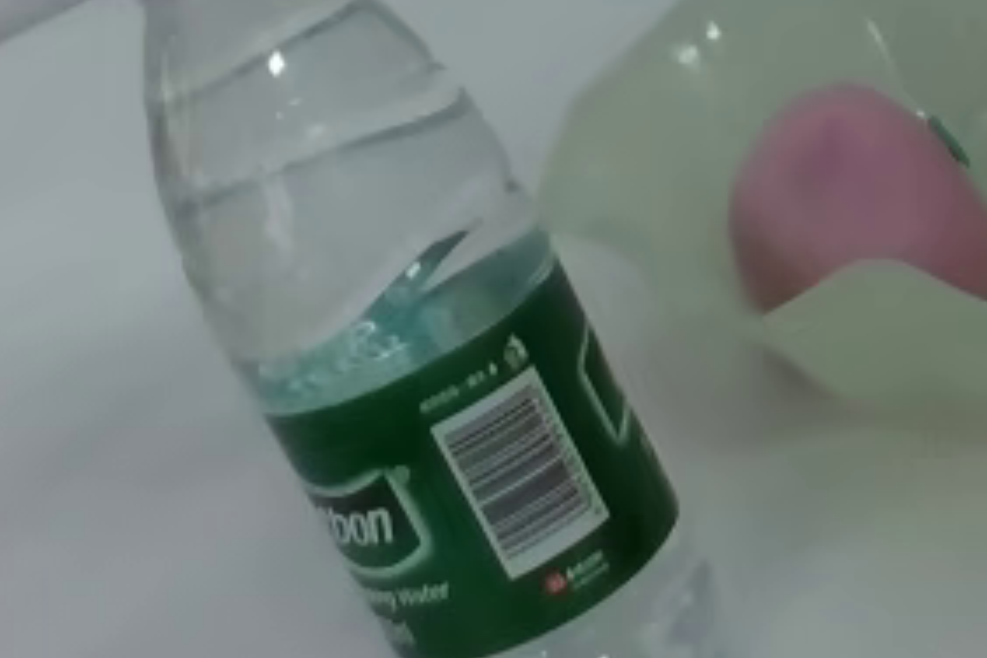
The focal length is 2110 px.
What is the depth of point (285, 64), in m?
0.348
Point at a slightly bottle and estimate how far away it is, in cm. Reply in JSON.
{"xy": [383, 285], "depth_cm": 35.3}
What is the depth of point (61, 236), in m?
0.704
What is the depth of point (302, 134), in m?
0.349
